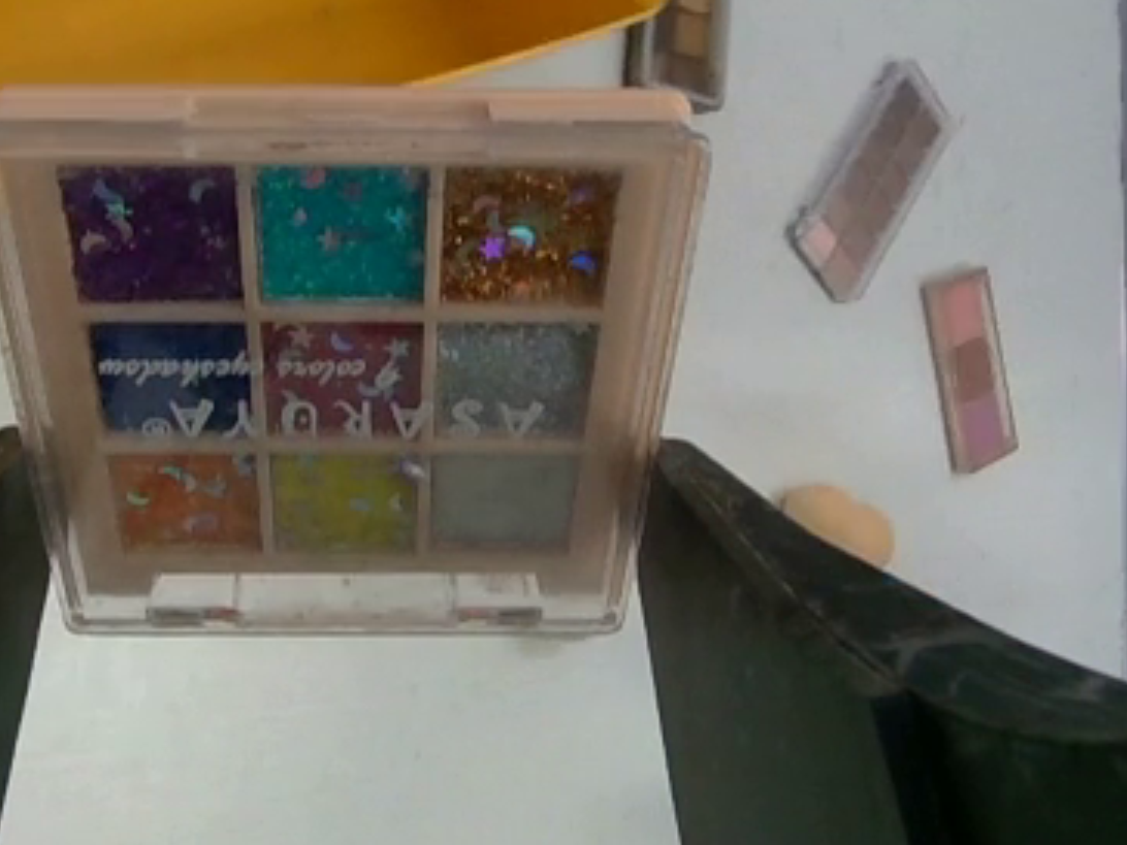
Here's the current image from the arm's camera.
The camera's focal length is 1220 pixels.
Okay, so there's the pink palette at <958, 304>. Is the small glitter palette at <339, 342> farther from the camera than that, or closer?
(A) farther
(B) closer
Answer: (B)
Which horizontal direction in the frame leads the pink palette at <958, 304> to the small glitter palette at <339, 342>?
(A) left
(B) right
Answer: (A)
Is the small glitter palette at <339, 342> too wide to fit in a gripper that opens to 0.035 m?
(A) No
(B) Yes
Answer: (B)
